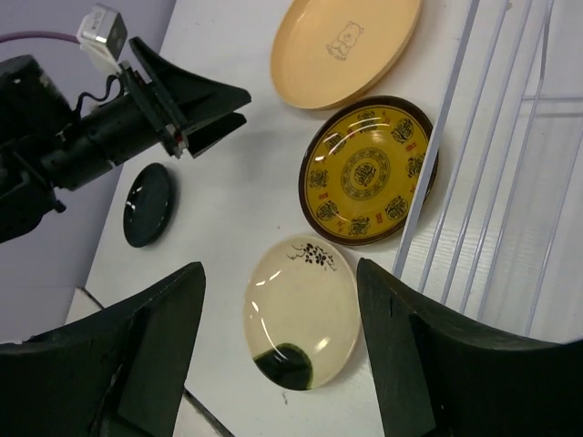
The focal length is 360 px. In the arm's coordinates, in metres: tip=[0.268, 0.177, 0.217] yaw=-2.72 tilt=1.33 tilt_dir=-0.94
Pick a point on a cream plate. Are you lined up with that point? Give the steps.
Cream plate: at (305, 314)
Where the gripper would land if lowered straight down: (443, 312)
Offset right in the picture ≈ -0.137 m
Offset up in the picture ≈ 0.011 m
Picture right, in the arm's axes = (cos(yaw), sin(yaw)) = (cos(-2.72), sin(-2.72)) = (-0.912, -0.409)
Picture up, in the arm's axes = (-sin(yaw), cos(yaw)) = (0.409, -0.912)
Move = offset right · picture right + offset up · picture up = -0.137 · (-0.912, -0.409) + 0.011 · (0.409, -0.912) = (0.129, 0.046) m
New position = tip + move = (0.268, 0.177) + (0.129, 0.046) = (0.397, 0.223) m
Distance to move = √(0.129² + 0.046²) = 0.137 m
Lined up (within 0.02 m)? 0.137 ≥ 0.02, so no
